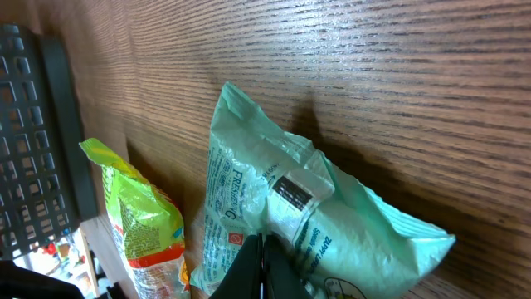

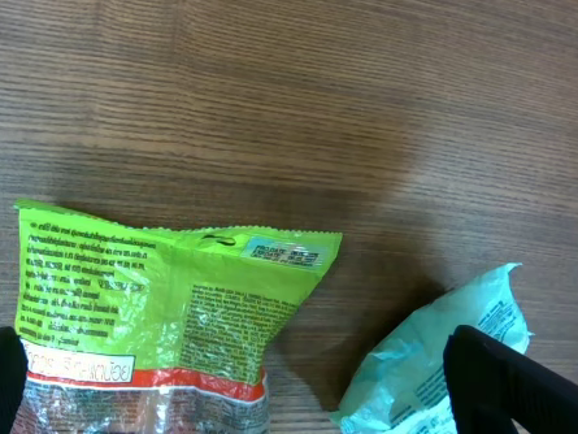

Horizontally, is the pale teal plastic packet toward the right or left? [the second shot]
right
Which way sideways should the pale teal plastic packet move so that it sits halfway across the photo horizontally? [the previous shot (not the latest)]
left
